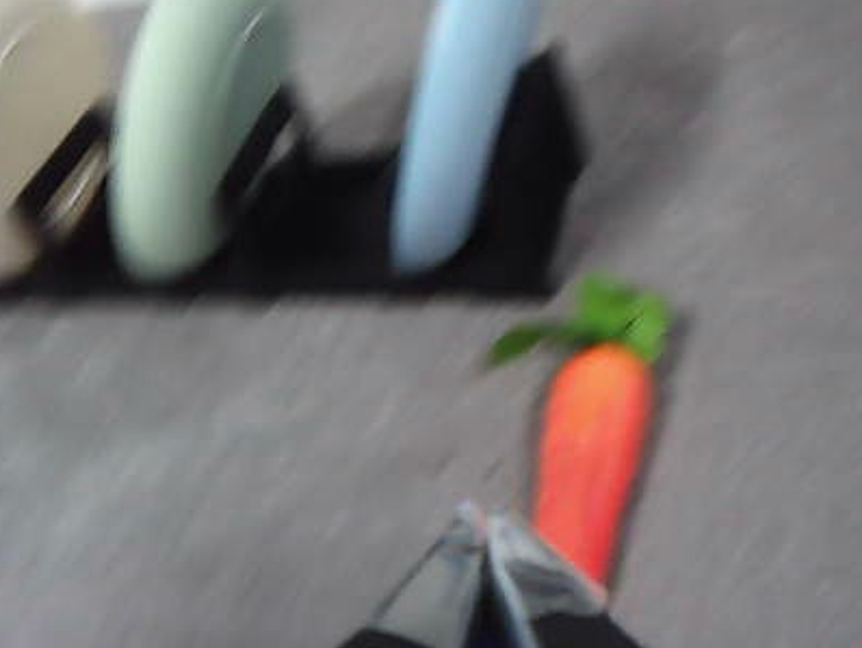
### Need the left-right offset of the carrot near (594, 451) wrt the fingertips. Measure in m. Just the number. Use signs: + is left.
-0.043

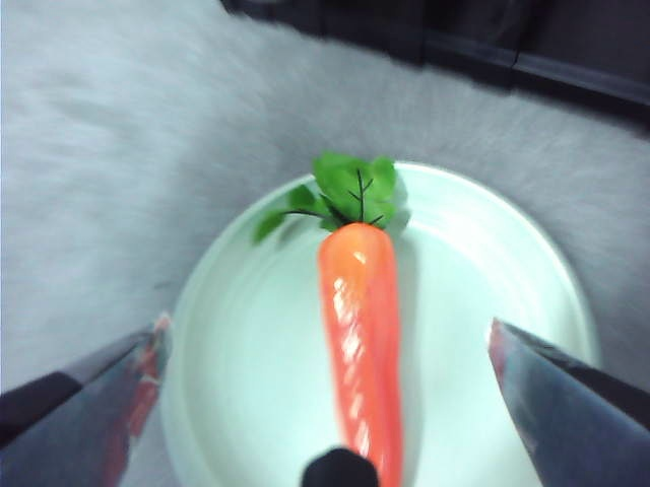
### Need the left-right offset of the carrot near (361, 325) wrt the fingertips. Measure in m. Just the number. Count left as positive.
-0.013

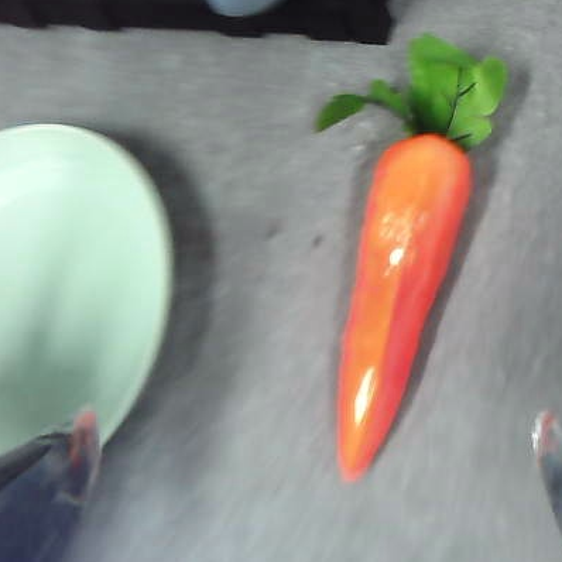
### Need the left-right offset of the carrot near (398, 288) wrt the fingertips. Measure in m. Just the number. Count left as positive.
-0.031

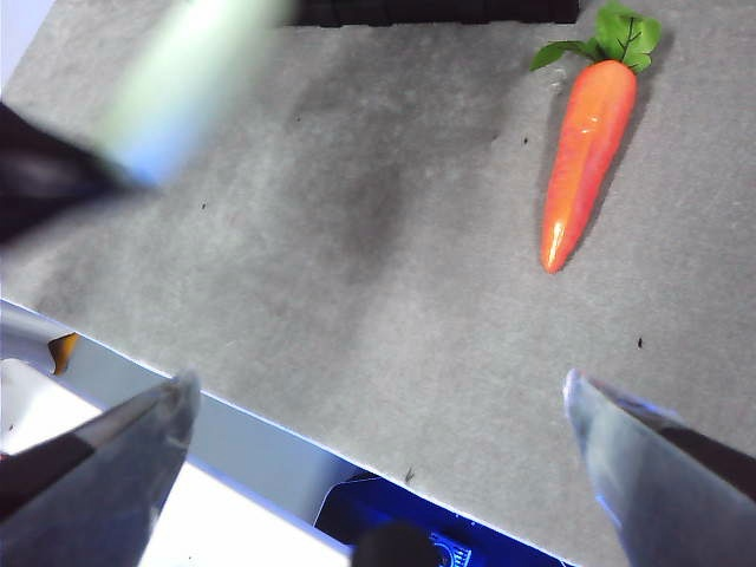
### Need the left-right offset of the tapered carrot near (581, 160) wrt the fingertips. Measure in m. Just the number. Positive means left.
-0.122

